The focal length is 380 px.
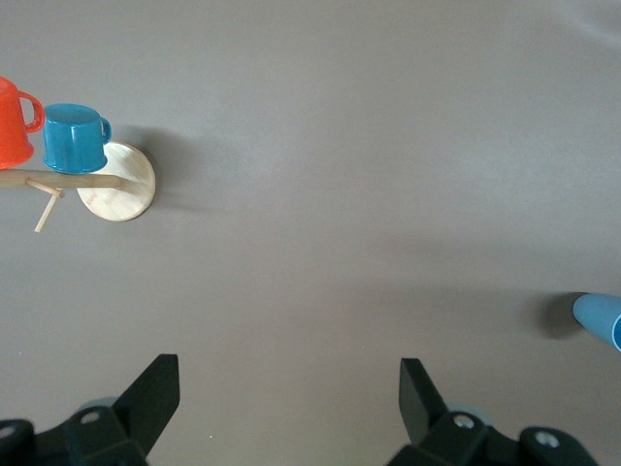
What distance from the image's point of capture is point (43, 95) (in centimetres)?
61.4

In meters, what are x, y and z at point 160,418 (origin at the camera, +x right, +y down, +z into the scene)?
(-0.056, 0.067, 0.137)

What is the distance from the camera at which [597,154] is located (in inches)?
23.84

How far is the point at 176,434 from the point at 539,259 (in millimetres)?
715

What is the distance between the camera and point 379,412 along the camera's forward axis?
2.204ft

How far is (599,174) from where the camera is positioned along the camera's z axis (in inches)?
23.99

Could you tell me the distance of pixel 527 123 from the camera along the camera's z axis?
602mm

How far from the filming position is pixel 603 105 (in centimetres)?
59.5

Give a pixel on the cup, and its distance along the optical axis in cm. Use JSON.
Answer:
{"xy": [602, 318], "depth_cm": 57.4}

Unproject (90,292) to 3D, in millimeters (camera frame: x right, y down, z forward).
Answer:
(-392, 98, 656)

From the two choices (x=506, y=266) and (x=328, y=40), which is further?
(x=506, y=266)

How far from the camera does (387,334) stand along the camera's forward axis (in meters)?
0.65

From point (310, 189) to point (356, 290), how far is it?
0.19 metres

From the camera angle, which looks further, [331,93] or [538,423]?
[538,423]

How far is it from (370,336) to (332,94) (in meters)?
0.41

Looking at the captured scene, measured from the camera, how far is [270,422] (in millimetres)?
680

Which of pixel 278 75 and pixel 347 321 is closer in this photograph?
pixel 278 75

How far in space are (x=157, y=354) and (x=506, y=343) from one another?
61.6 centimetres
